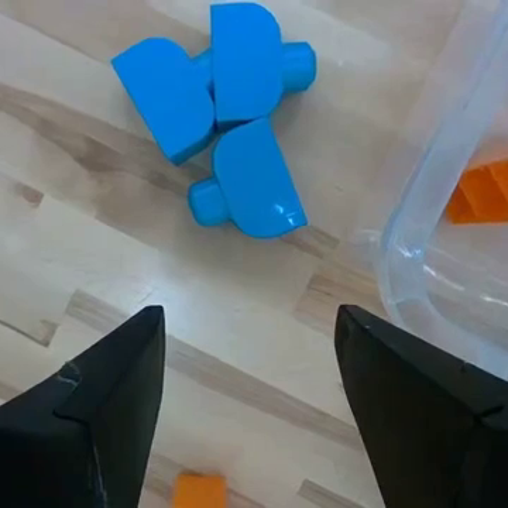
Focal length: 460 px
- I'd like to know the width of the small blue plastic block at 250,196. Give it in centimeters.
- About 5.6 centimeters, judging by the image.
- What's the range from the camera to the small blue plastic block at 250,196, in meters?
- It's about 0.253 meters away.
